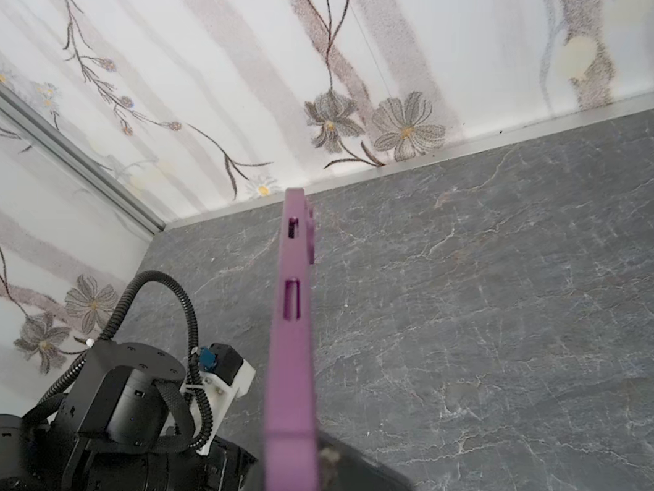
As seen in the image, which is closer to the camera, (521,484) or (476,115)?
(521,484)

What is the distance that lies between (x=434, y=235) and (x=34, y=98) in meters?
0.708

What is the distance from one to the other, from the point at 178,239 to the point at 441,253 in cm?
54.9

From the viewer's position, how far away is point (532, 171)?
1.634 ft

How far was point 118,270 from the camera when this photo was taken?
2.794ft

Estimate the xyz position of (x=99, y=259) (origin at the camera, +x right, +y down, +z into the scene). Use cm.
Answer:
(-46.9, 2.7, 81.8)

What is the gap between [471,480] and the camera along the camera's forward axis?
361 mm

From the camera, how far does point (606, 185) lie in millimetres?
447

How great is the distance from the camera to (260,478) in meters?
0.083

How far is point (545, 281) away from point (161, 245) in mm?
704

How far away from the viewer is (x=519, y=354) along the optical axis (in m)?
0.398

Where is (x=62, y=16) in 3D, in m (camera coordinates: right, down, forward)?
(-0.380, -0.306, 0.567)

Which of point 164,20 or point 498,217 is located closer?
point 498,217

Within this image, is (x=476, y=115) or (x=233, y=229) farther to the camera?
(x=233, y=229)

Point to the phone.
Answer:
(291, 374)

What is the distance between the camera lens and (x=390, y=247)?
1.770 feet

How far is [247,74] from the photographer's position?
595 millimetres

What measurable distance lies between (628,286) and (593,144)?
16.6cm
